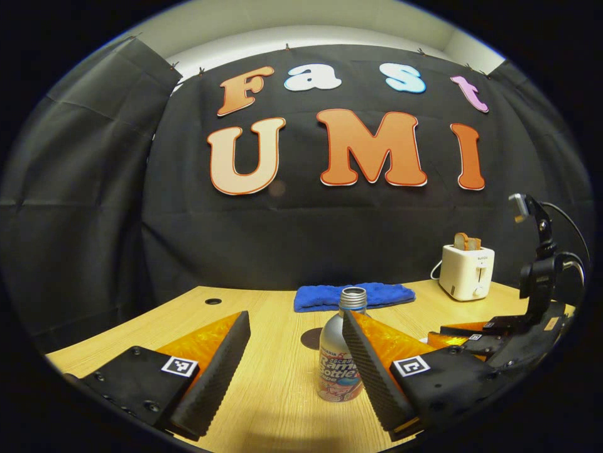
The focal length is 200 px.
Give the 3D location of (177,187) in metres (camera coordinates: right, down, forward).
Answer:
(-0.464, -0.167, 0.639)

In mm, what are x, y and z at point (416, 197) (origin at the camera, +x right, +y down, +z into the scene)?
(378, -106, 575)

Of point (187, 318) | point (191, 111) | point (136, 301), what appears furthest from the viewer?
point (191, 111)

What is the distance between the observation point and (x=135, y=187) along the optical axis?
585 mm

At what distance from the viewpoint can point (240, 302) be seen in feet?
1.66

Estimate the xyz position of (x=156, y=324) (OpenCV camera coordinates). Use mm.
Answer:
(-329, 256, 315)

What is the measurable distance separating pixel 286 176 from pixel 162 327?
0.57 metres

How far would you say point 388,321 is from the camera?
36.3 centimetres

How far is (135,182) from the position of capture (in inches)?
23.05

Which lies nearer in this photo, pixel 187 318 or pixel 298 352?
pixel 298 352

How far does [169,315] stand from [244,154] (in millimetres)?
596

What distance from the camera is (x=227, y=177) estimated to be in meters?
0.61

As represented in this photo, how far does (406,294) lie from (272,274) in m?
0.40

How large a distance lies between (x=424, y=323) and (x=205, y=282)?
2.216 ft

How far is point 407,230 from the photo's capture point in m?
0.59

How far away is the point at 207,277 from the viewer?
0.62 m

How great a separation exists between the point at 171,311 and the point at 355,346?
1.662 feet

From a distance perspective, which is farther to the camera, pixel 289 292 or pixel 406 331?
pixel 289 292

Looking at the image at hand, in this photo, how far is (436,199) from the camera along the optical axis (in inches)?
22.98

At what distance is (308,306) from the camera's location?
0.47 metres

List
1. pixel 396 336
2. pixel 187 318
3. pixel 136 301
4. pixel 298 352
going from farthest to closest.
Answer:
pixel 136 301 → pixel 187 318 → pixel 298 352 → pixel 396 336

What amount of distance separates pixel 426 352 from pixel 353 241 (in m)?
0.53

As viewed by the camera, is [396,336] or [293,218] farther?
[293,218]
